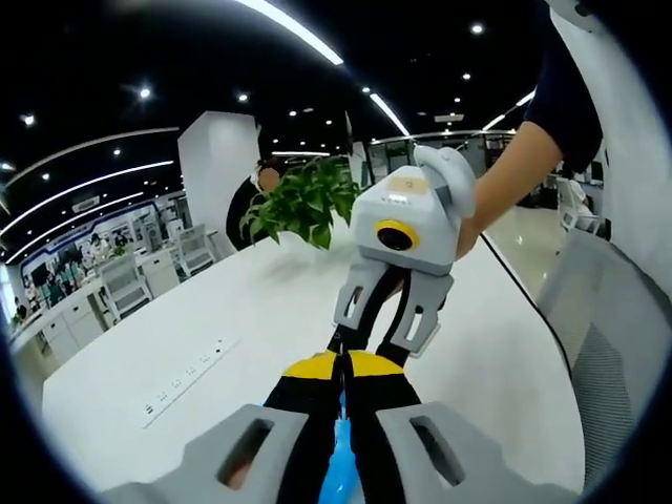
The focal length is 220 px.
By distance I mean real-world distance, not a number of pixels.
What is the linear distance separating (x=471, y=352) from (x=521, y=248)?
3113 millimetres

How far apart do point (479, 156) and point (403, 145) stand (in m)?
2.114

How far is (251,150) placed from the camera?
3204mm

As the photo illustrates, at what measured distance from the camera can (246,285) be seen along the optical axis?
67.0cm

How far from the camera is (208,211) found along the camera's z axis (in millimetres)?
2837

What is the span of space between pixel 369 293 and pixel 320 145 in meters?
5.468

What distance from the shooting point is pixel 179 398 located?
0.769ft

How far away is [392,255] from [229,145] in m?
3.538

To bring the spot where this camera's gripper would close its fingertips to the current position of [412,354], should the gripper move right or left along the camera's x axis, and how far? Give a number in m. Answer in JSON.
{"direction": "right", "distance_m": 0.047}

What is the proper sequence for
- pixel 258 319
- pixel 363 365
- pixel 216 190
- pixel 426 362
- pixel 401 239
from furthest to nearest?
1. pixel 216 190
2. pixel 258 319
3. pixel 426 362
4. pixel 401 239
5. pixel 363 365

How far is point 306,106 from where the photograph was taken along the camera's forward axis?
140.13 inches

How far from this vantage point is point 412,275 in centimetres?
16.3

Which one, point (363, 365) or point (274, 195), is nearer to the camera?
point (363, 365)

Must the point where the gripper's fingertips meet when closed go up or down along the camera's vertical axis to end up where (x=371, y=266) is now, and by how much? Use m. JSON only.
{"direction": "up", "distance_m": 0.048}

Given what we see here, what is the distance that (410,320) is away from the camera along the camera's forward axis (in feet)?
0.488

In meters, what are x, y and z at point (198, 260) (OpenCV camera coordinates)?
(-1.763, 0.102, 2.356)

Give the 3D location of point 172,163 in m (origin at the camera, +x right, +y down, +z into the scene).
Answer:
(-3.685, -1.964, 3.534)

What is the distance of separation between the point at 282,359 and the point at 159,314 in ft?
1.807

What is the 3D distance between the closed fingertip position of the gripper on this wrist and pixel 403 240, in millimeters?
76

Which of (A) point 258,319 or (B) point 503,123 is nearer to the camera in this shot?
(A) point 258,319

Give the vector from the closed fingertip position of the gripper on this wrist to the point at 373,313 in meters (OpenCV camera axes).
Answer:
(0.022, -0.010, 0.055)

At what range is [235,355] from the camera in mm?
347

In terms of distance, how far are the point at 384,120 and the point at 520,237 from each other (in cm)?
398.3

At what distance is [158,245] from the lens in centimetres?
234.5

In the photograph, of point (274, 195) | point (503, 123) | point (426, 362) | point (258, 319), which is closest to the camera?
point (426, 362)

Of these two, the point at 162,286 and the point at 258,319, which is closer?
the point at 258,319

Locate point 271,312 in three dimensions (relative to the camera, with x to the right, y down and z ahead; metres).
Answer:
(-0.160, 0.138, 0.483)
